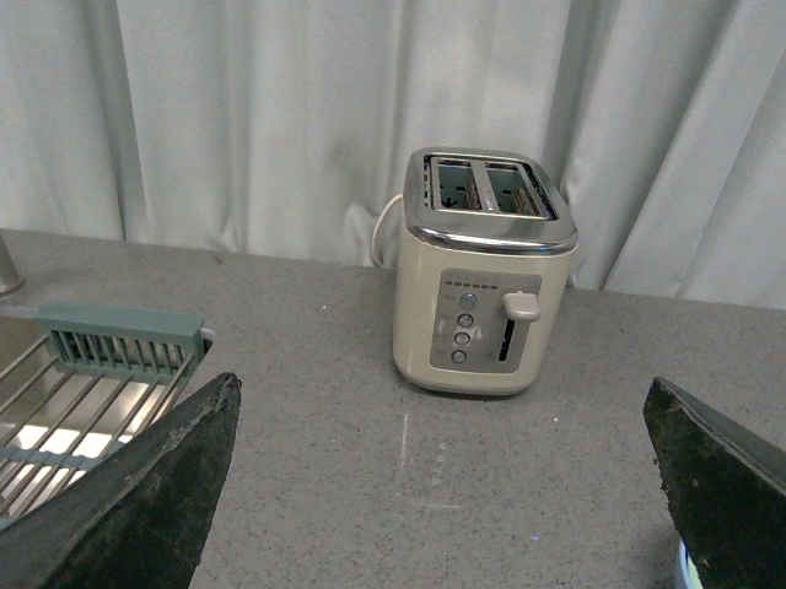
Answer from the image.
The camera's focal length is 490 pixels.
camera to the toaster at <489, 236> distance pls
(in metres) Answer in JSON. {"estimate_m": 0.394}
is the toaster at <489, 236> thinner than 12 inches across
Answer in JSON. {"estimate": true}
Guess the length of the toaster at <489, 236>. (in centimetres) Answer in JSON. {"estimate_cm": 26.6}
